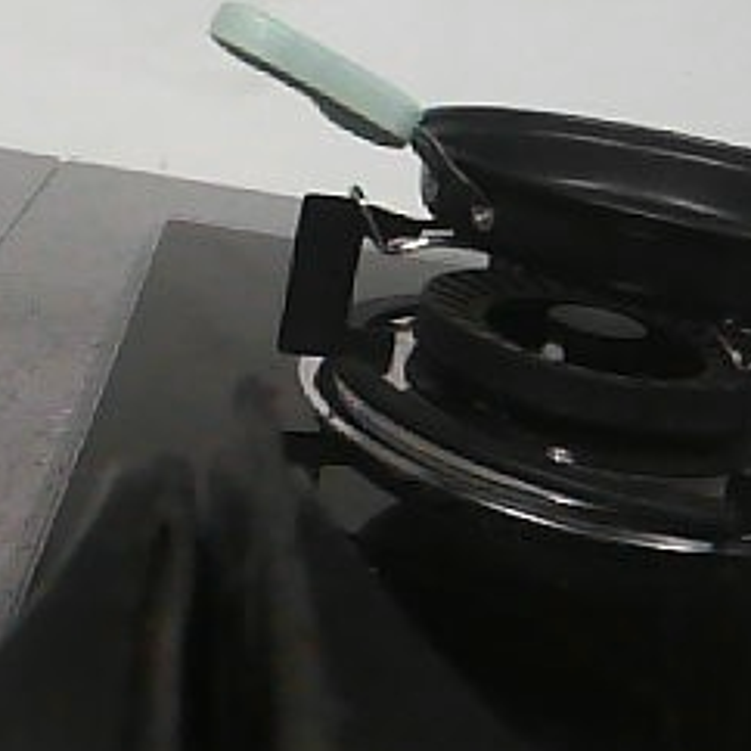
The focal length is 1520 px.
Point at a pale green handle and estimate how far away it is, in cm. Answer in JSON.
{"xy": [311, 72], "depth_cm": 39.8}
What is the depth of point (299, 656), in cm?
8.8
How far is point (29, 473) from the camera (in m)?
0.400
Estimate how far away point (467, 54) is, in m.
0.727
